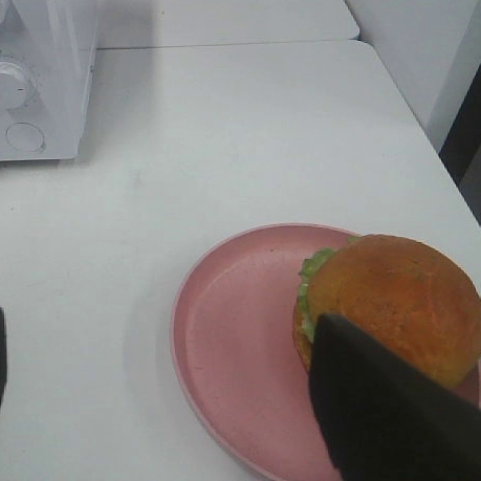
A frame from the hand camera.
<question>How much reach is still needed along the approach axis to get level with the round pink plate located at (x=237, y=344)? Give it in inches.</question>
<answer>approx. 8.9 inches</answer>
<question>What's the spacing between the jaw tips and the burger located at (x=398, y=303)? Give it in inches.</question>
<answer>approx. 8.9 inches</answer>
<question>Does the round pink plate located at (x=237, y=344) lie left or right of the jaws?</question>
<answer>right</answer>
